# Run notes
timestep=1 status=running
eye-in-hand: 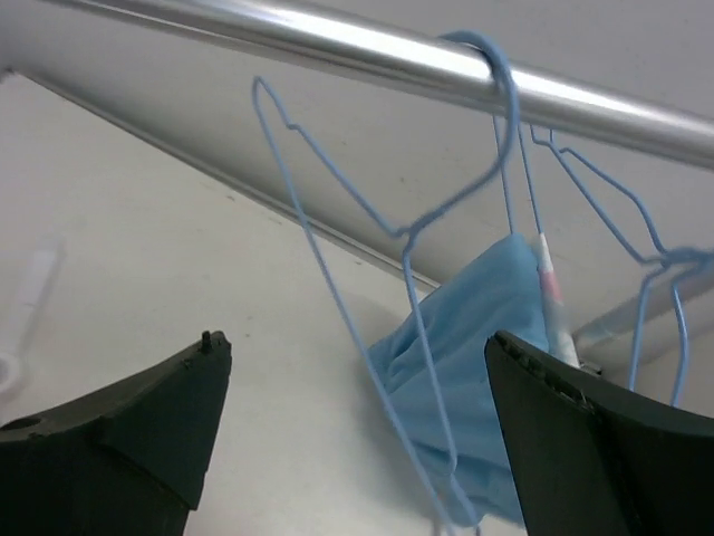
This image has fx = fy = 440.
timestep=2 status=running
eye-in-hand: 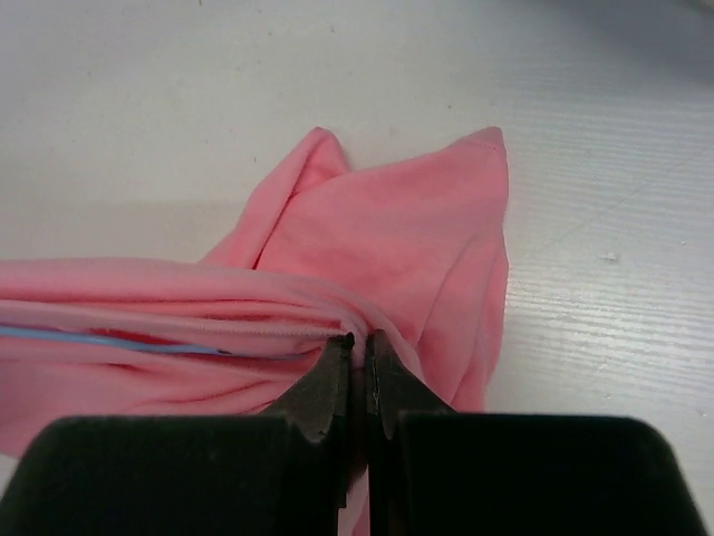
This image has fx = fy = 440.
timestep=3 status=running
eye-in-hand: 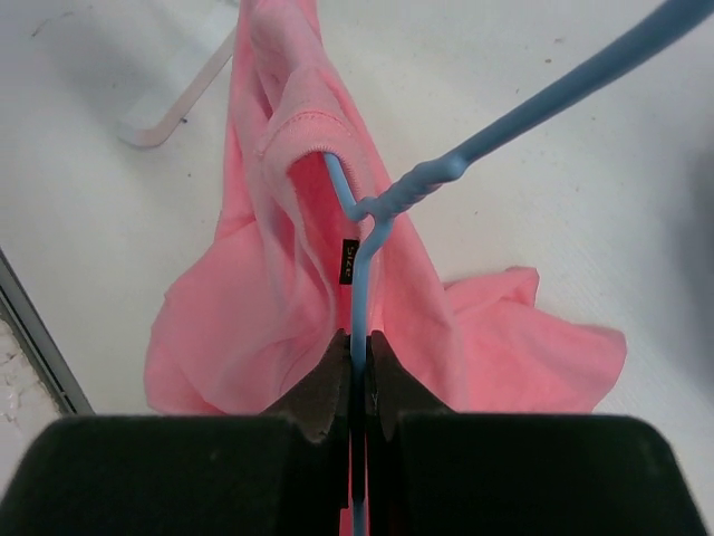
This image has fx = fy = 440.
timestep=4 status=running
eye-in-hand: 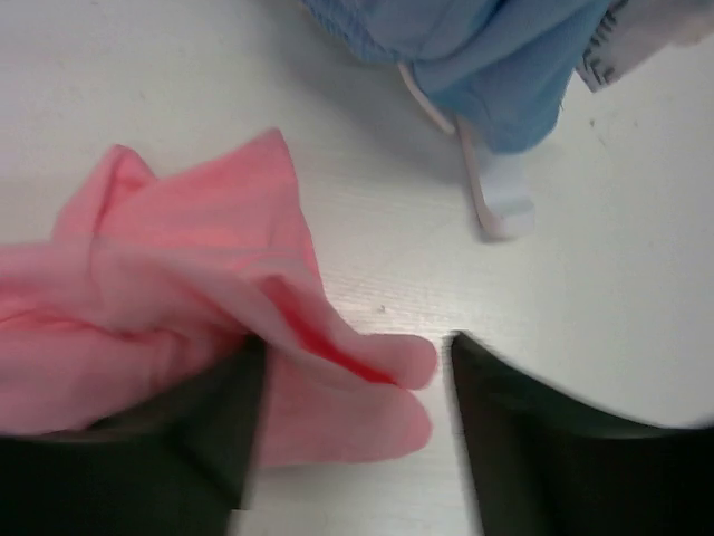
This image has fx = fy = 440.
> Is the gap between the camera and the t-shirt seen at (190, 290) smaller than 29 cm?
Yes.
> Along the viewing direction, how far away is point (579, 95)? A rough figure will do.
31 cm.
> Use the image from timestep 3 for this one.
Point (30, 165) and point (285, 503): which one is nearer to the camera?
Point (285, 503).
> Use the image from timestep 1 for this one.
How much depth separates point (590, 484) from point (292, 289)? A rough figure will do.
58 cm.
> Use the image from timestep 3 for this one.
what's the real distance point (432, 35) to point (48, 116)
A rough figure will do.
35 cm.
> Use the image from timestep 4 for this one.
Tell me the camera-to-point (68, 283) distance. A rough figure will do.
21 cm.
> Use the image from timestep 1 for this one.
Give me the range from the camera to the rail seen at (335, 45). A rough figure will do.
14 cm.
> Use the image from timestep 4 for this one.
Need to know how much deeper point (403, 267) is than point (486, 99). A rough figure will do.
6 cm.
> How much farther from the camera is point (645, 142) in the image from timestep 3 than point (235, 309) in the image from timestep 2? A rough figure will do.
21 cm.
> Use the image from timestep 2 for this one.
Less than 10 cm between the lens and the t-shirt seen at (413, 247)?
No.
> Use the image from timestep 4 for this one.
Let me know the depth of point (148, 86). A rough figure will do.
29 cm.
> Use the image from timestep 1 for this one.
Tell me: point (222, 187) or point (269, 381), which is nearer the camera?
Point (269, 381).
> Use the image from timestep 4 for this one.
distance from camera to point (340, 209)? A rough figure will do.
28 cm.
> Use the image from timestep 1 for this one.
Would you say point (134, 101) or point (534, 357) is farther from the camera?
Point (134, 101).
